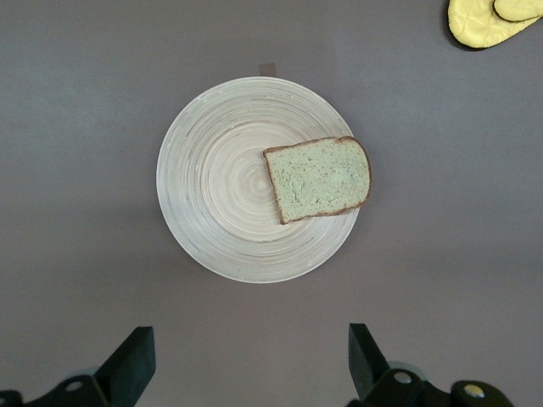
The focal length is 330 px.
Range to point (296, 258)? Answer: 51.3 cm.
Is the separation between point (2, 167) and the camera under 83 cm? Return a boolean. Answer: True
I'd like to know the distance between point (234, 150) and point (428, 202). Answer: 31.6 cm.
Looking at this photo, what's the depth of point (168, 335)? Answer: 56.3 cm.
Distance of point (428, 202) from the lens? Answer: 52.2 cm.
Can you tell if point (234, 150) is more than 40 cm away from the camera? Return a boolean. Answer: True
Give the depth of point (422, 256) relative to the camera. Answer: 53.7 cm.
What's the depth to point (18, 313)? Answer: 55.5 cm.
